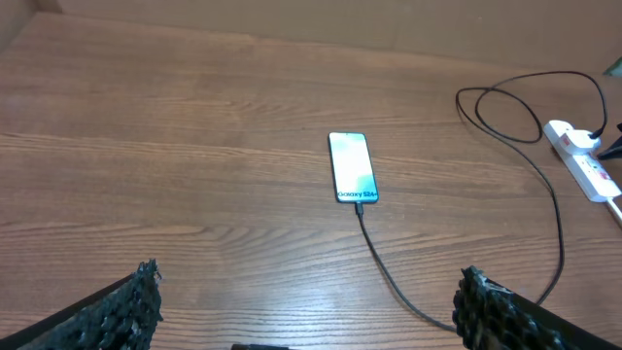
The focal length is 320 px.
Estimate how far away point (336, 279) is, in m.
0.468
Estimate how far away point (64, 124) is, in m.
0.556
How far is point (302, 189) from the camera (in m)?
0.552
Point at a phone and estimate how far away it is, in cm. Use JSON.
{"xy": [353, 170], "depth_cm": 58.2}
